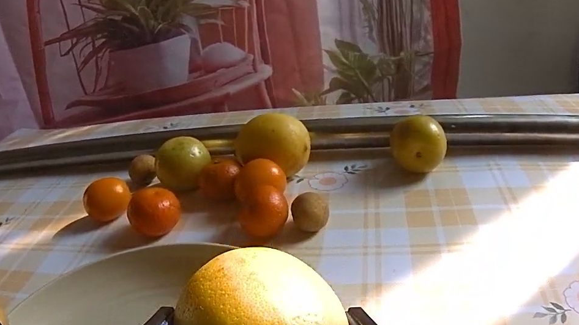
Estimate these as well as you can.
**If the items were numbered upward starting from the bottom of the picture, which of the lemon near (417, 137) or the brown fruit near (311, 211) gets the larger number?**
the lemon

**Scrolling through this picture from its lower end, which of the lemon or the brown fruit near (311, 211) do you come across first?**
the brown fruit

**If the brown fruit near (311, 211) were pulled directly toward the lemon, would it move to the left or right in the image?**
right

